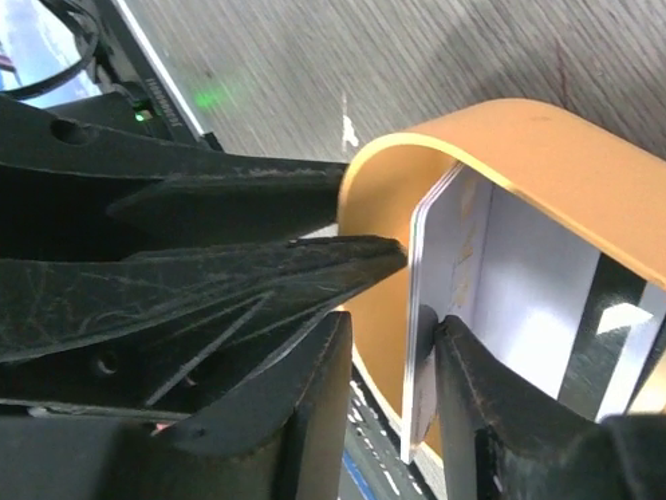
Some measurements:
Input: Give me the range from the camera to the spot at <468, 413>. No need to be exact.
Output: 83 millimetres
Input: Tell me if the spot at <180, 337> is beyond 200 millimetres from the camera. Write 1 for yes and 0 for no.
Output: 0
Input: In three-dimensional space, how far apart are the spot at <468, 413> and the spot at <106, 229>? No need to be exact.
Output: 110 millimetres
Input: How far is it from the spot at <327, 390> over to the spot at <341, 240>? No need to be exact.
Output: 54 millimetres
